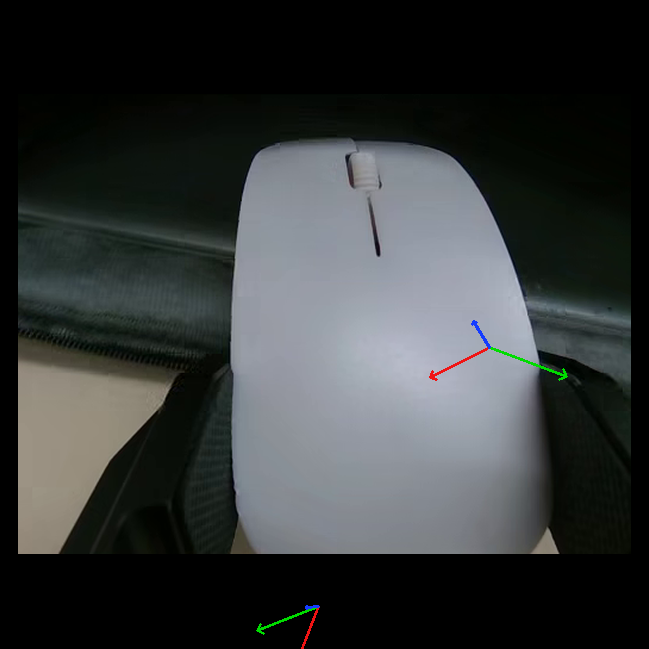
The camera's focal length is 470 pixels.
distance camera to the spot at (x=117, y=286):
0.132 m.
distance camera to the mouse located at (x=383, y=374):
0.078 m.
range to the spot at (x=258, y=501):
0.074 m.
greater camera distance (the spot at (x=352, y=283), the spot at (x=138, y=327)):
The spot at (x=138, y=327).
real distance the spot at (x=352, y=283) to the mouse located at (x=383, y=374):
0.019 m.
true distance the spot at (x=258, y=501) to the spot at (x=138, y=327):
0.075 m.
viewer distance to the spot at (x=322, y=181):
0.105 m.
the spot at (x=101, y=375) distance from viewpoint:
0.134 m.
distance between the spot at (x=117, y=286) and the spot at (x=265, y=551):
0.088 m.
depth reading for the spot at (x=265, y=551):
0.075 m.
